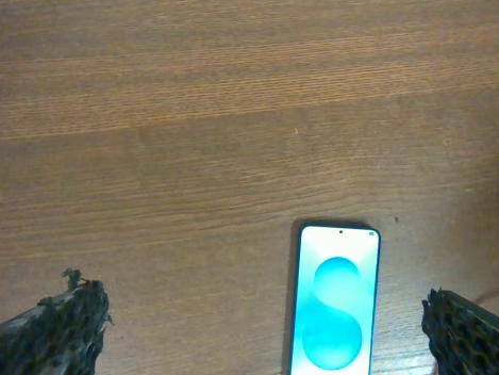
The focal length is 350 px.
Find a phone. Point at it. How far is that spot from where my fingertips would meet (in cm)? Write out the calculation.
Where the fingertips would meet: pixel (269, 306), depth ≈ 9.5 cm
Phone: pixel (334, 298), depth ≈ 31.7 cm
Ahead = object depth - fingertip depth = 31.7 - 9.5 = 22.2 cm
Right of the fingertips ≈ 5.8 cm
Down from the fingertips ≈ 7.2 cm
Total distance = √(ahead² + right² + down²) = √(22.2² + 5.8² + 7.2²) = 24.0 cm
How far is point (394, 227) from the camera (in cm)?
33.4
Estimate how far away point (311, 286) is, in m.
0.32
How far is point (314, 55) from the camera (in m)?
0.33
